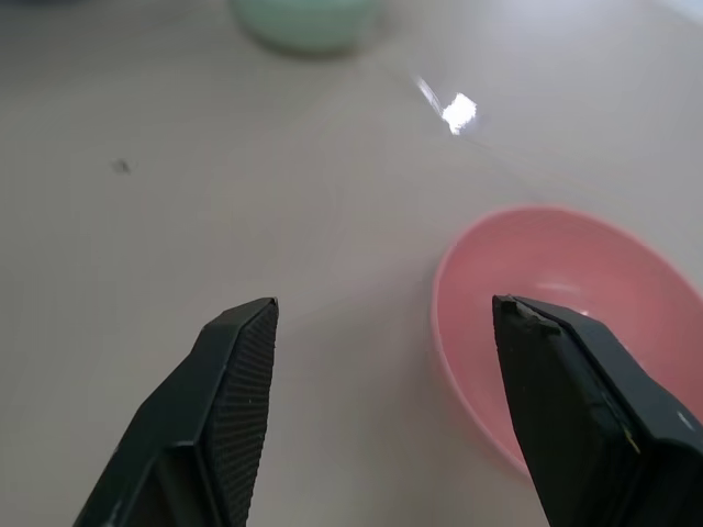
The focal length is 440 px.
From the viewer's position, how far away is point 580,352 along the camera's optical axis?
2.75 inches

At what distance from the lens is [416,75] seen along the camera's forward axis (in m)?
0.35

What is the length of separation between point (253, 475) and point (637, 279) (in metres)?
0.23

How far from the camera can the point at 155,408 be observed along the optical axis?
0.06 meters

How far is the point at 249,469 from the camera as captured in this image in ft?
0.24

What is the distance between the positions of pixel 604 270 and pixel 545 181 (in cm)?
9.9

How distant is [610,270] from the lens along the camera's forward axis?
0.23 meters

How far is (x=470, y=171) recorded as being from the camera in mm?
303

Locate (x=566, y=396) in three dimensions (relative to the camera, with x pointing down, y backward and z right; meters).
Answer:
(0.021, -0.067, 0.035)

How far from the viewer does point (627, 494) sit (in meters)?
0.06

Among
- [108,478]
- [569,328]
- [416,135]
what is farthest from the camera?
[416,135]

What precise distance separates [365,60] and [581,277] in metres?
0.23

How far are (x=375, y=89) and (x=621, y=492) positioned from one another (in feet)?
1.04

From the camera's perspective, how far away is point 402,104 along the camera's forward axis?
327 mm

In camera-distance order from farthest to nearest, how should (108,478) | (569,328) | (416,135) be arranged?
(416,135)
(569,328)
(108,478)

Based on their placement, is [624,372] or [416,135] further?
[416,135]

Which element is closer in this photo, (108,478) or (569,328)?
(108,478)

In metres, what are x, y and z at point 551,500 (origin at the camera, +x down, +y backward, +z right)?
(0.040, -0.072, 0.035)

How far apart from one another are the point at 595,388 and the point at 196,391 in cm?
5.9

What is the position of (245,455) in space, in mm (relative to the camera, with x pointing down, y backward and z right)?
(32, -72, -17)

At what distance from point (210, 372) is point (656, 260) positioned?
243 mm

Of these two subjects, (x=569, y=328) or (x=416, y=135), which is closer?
(x=569, y=328)

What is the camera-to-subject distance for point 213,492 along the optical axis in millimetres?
62
